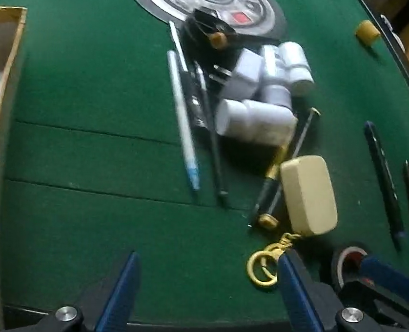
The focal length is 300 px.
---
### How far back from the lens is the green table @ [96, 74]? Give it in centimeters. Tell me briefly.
24.7 cm from the camera.

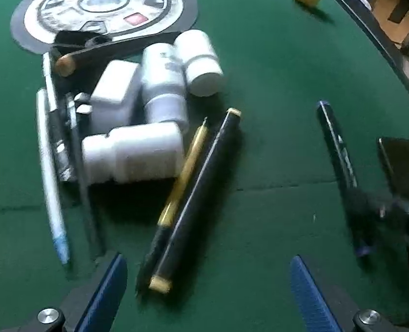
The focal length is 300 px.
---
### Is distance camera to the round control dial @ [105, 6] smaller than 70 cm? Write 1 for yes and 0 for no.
1

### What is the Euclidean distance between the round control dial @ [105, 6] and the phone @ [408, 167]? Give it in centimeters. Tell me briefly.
Approximately 37.5 cm.

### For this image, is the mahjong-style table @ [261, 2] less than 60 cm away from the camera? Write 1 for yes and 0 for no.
1

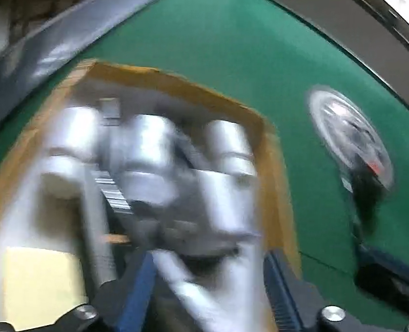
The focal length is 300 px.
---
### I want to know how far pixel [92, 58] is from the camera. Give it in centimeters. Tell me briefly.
Somewhere near 29.3 cm.

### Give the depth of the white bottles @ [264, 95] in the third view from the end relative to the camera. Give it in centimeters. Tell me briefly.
Roughly 26.8 cm.

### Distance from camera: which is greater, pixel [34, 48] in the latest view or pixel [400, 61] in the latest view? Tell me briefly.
I'd go with pixel [400, 61] in the latest view.

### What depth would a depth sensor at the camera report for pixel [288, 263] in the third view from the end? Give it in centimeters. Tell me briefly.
Approximately 10.5 cm.

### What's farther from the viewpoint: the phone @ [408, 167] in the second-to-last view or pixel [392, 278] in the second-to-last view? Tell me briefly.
The phone @ [408, 167] in the second-to-last view is farther.

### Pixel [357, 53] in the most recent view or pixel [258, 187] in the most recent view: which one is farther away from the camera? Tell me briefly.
Probably pixel [357, 53] in the most recent view.

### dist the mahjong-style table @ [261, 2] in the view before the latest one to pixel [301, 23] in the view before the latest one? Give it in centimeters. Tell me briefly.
~6.4 cm

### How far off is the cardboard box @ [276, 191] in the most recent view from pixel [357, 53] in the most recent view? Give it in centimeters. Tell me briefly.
Around 143.5 cm, point to point.

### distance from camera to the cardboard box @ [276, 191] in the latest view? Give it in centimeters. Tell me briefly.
23.5 cm, roughly.

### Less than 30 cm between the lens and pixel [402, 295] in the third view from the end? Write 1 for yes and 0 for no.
1

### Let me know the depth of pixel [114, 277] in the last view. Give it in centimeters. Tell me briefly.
About 15.7 cm.

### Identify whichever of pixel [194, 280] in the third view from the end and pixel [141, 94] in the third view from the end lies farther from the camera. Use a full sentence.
Pixel [141, 94] in the third view from the end is further away.

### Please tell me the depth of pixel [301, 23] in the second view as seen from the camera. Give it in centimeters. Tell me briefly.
Roughly 36.9 cm from the viewpoint.

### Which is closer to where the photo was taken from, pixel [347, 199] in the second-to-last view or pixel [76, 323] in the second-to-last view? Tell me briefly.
Pretty sure it's pixel [76, 323] in the second-to-last view.

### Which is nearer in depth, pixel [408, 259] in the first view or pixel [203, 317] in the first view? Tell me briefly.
Pixel [203, 317] in the first view is in front.

